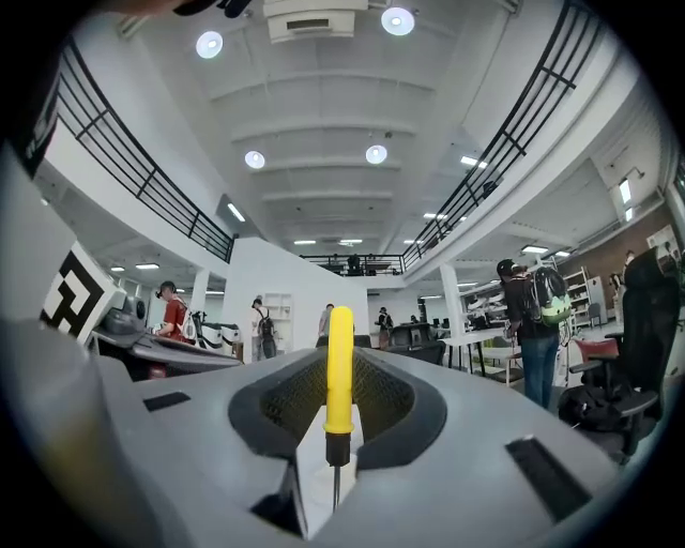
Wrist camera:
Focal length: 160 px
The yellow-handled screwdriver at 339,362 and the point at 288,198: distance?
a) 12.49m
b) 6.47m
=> b) 6.47m
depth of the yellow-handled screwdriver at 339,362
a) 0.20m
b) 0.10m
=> b) 0.10m
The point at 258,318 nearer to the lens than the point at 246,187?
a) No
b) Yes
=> b) Yes
